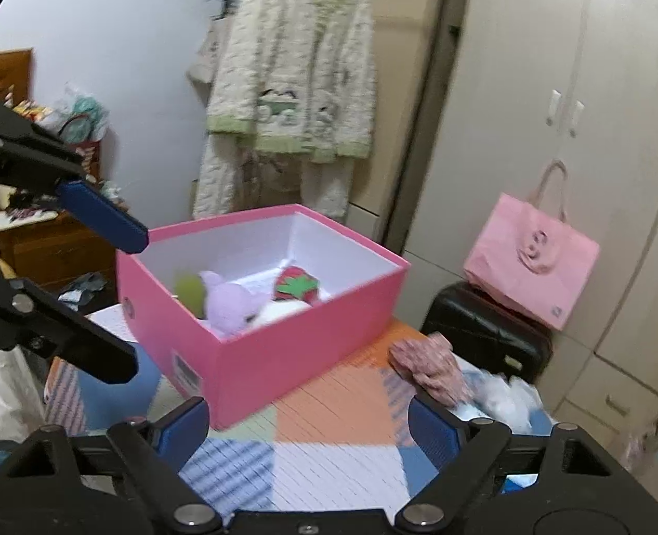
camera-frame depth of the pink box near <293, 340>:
34.4 centimetres
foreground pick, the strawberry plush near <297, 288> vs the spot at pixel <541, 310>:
the strawberry plush near <297, 288>
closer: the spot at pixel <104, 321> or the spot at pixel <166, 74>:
the spot at pixel <104, 321>
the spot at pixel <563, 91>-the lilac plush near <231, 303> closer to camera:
the lilac plush near <231, 303>
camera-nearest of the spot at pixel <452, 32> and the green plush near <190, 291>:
the green plush near <190, 291>
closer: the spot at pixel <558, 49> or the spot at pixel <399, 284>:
the spot at pixel <399, 284>
